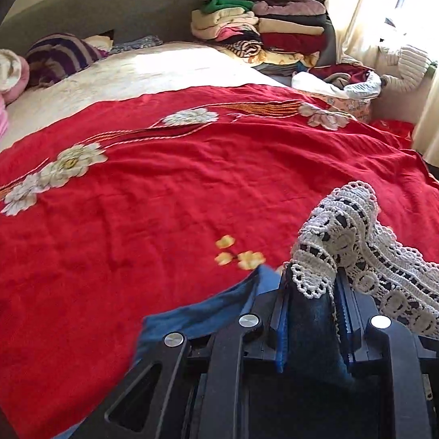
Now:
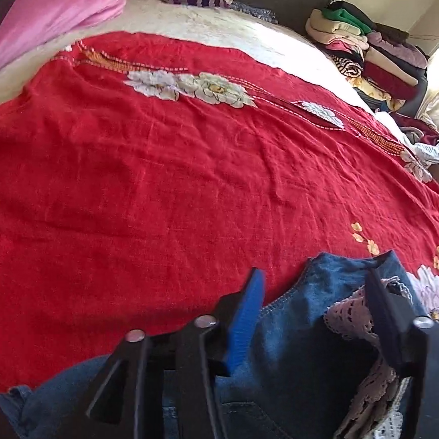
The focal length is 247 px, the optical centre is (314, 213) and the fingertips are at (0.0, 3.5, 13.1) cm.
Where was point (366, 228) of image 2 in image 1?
[240, 237]
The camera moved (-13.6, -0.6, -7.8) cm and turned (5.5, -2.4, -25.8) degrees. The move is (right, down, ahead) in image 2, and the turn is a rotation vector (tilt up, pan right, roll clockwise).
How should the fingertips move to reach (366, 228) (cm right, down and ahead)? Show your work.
Same point in image 1: (240, 237)
Lens distortion: small
With the camera's turn undone = (240, 237) rotated by (-5.5, 2.4, 25.8) degrees = (242, 228)
Shift in x = 242 - 366 = -124 px
Pixels from centre = 242 - 314 = -72 px
Depth = (focal length × move right - pixels from centre × move ahead) / shift = (247 × (-13.6) - (-72) × (-7.8)) / (-124) = (-3359.2 - 561.6) / (-124) = -3920.8 / (-124) = 31.6 cm
Right of the camera ≈ 6.8 cm
Down from the camera ≈ 2.0 cm
Offset = (right, down, depth) - fingertips = (6.8, 2.0, 31.6) - (0.0, 3.5, 13.1) = (6.8, -1.5, 18.5) cm
Between the fingers? no
